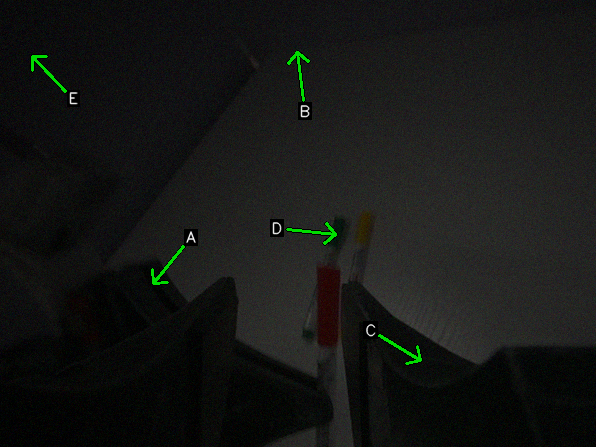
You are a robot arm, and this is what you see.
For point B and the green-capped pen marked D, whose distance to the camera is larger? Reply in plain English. I think point B.
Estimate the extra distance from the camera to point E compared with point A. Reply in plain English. By about 39.8 centimetres.
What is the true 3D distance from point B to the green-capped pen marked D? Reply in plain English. Straight line: 45.3 centimetres.
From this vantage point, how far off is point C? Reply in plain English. 7.9 centimetres.
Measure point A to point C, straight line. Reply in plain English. That's roughly 17.2 centimetres.
